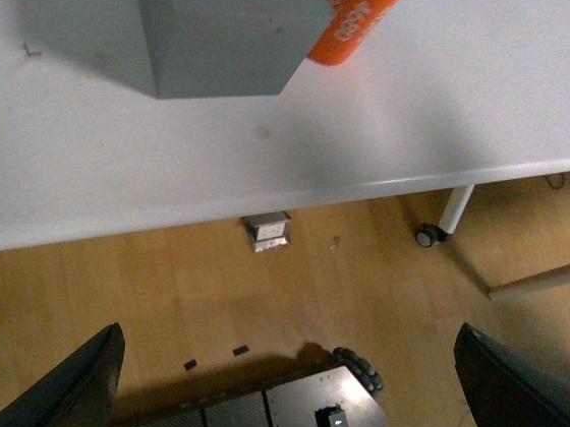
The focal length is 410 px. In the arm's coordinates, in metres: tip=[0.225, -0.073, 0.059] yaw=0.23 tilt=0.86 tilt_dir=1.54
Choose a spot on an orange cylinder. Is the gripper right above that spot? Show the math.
Orange cylinder: pixel (358, 12)
Where the gripper would land: (179, 350)
Offset right in the image ≈ 0.091 m
Offset up in the image ≈ 0.215 m
Image right, in the arm's axes = (cos(yaw), sin(yaw)) = (cos(0.23), sin(0.23)) = (0.974, 0.228)
Image up, in the arm's axes = (-sin(yaw), cos(yaw)) = (-0.228, 0.974)
Move = offset right * image right + offset up * image up = 0.091 * (0.974, 0.228) + 0.215 * (-0.228, 0.974) = (0.040, 0.230) m
New position = tip + move = (0.225, -0.073) + (0.040, 0.230) = (0.265, 0.157) m
Length of the move = sqrt(0.040^2 + 0.230^2) = 0.233 m
Lined up (within 0.02 m)? 0.233 >= 0.02, so no
